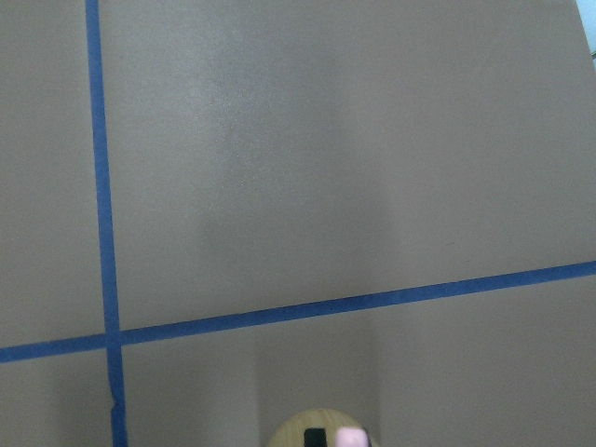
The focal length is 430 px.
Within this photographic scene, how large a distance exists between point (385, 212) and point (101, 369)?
0.230 meters

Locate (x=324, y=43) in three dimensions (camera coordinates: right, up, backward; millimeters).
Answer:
(20, 143, -343)

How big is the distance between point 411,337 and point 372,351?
3.0 centimetres

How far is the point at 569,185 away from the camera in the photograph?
1.103 feet

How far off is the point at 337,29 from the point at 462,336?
0.256m

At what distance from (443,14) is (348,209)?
0.183m

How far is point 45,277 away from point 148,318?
0.258 ft

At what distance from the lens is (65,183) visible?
314 mm

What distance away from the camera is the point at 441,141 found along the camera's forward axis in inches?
13.22

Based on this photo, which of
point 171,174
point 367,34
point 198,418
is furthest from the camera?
point 367,34

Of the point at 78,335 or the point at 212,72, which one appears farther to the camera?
the point at 212,72

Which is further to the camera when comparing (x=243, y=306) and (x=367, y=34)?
(x=367, y=34)

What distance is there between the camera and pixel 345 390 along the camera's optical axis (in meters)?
0.303

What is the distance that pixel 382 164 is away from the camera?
13.00 inches

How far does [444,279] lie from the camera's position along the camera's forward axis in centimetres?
31.9

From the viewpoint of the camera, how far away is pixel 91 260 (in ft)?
1.007

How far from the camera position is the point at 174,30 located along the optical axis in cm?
33.8

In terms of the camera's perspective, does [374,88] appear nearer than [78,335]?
No

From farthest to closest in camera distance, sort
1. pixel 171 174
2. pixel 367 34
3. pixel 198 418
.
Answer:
pixel 367 34
pixel 171 174
pixel 198 418

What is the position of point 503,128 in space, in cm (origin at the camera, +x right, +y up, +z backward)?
(16.1, 7.4, -34.0)

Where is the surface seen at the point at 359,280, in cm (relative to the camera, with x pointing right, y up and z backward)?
(4.5, -4.3, -31.6)

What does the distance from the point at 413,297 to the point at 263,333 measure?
11.3cm

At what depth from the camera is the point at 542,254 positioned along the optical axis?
1.070 ft
